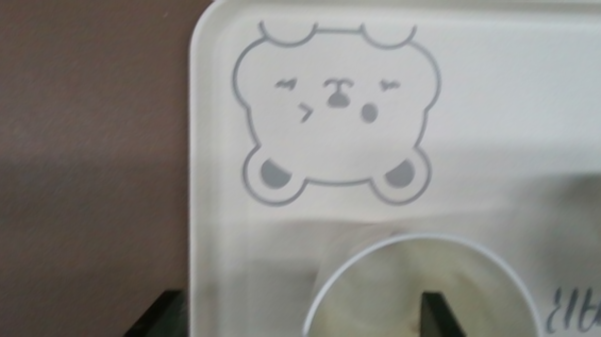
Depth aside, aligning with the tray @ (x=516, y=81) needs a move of 4 inches to the right and 4 inches up.
